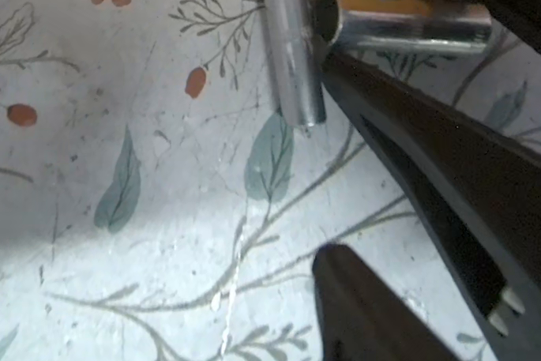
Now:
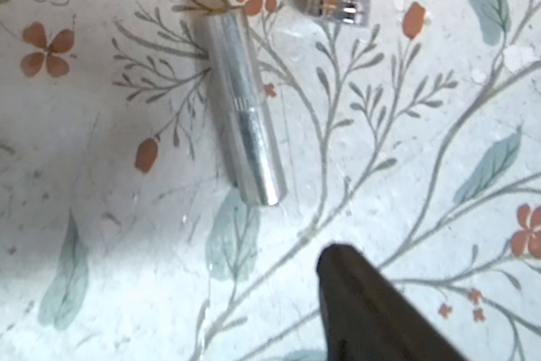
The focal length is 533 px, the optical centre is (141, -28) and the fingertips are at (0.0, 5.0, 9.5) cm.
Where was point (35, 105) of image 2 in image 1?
[100, 29]
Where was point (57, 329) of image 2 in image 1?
[110, 232]
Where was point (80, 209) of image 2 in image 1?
[136, 126]
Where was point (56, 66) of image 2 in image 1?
out of view
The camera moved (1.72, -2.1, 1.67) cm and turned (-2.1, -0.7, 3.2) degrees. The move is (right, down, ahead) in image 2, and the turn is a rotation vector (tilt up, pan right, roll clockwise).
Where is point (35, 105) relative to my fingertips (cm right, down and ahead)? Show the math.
Match in image 1: (100, 29)
Lens distortion: small
With the camera's turn undone = (100, 29) rotated by (2.1, 0.7, -3.2) degrees = (109, 11)
Parallax in y = 11 - 105 = -94 px
Pixels from centre = 11 - (-28) = 39 px
Depth = (focal length * move down - pixels from centre * move ahead) / parallax = (533 * (-2.1) - 39 * 1.67) / (-94) = (-1119.3 - 65.13) / (-94) = -1184.43 / (-94) = 12.6 cm
Right of the camera: about -2.5 cm
Down from the camera: about 3.0 cm
Offset = (right, down, depth) - fingertips = (-2.5, 3.0, 12.6) - (0.0, 5.0, 9.5) = (-2.5, -2.0, 3.1) cm
Between the fingers? no
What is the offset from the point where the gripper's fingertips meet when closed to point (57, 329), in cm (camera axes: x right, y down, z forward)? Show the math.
Match in image 1: (110, 232)
Lens distortion: small
With the camera's turn undone = (110, 232) rotated by (2.1, 0.7, -3.2) degrees = (131, 209)
Parallax in y = 209 - 329 = -120 px
Pixels from centre = 209 - (-28) = 237 px
Depth = (focal length * move down - pixels from centre * move ahead) / parallax = (533 * (-2.1) - 237 * 1.67) / (-120) = (-1119.3 - 395.79) / (-120) = -1515.09 / (-120) = 12.6 cm
Right of the camera: about -2.0 cm
Down from the camera: about 7.9 cm
Offset = (right, down, depth) - fingertips = (-2.0, 7.9, 12.6) - (0.0, 5.0, 9.5) = (-2.0, 2.9, 3.1) cm
Between the fingers? no
